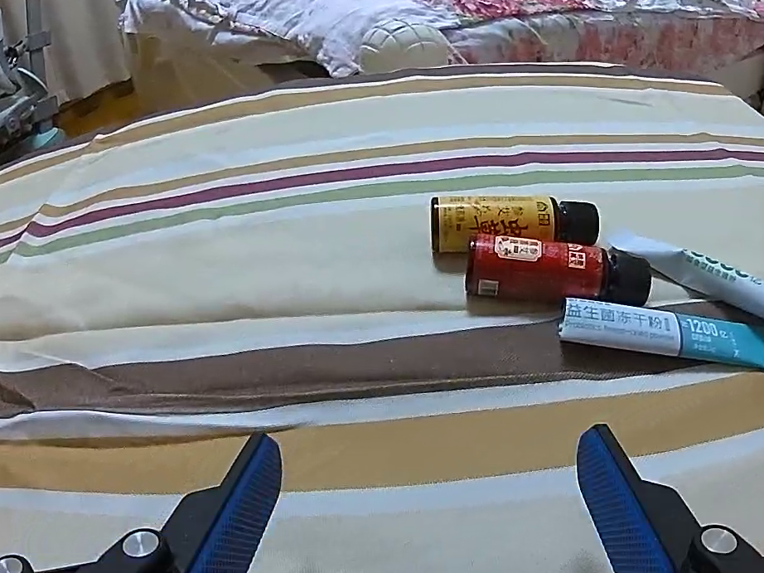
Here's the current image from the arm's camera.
Q1. If a scanner moves across this frame right to left, which of the yellow-labelled bottle located at x=508, y=225 or the pale tube gets scanned earlier? Answer in JSON.
A1. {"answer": "the pale tube"}

Q2. Tap the red-labelled bottle located at x=553, y=269 on its left side, camera view. Does the red-labelled bottle located at x=553, y=269 end up closer or farther, relative to the pale tube? Answer in JSON.
A2. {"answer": "closer"}

Q3. If this image were displayed normally, would the yellow-labelled bottle located at x=508, y=225 show up on the left or right half? Answer in JSON.
A3. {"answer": "right"}

